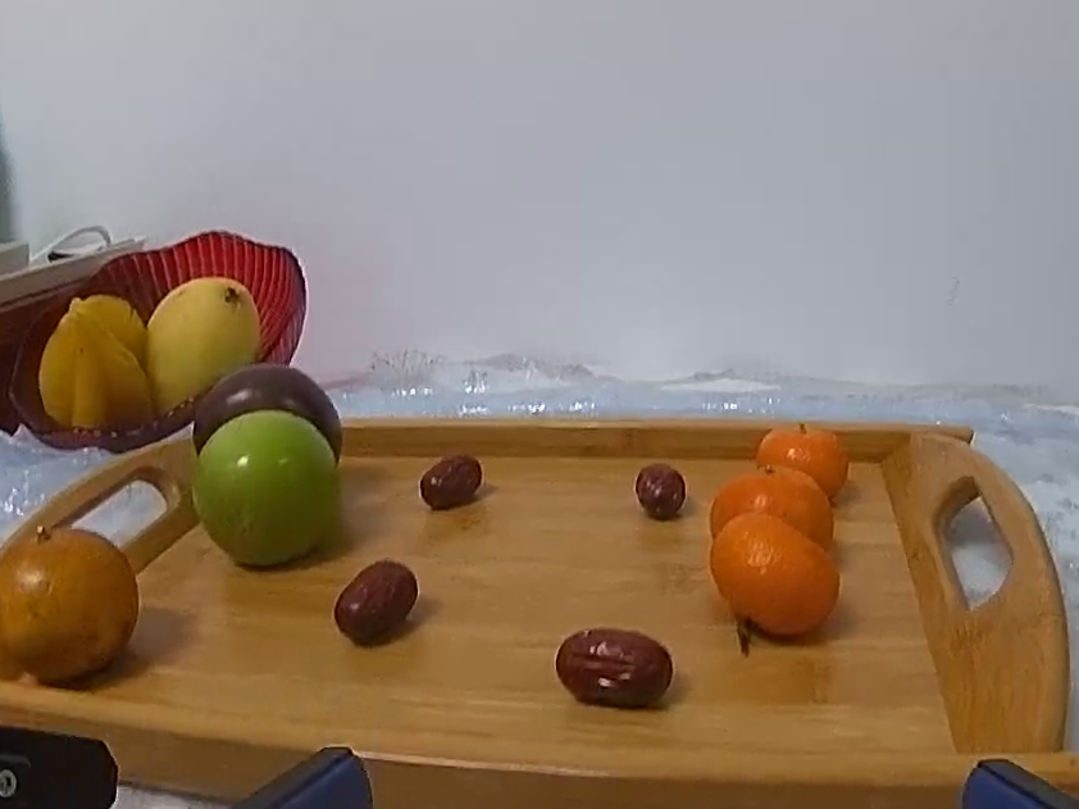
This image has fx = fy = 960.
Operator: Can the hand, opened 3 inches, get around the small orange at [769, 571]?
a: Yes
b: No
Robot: a
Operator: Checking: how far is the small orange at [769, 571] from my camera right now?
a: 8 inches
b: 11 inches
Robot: b
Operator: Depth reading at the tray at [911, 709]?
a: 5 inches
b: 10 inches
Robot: b
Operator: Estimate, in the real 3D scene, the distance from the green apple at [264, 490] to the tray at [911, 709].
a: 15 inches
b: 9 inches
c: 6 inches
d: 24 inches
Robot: b
